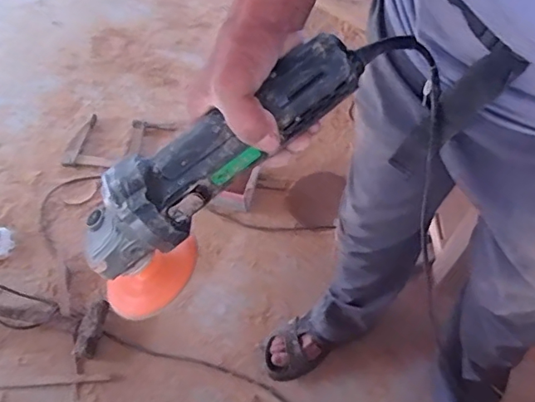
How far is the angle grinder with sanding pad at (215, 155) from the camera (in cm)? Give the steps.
Opposite edges: (85, 244), (363, 65)
Real size ≈ 26.3 cm
Size in pixels = √((363 − 85)² + (244 − 65)²) = 331 px
Focal length ≈ 520 px
Distance = focal length × real size / size in pixels = 520 × 26.3 / 331 = 41.3 cm
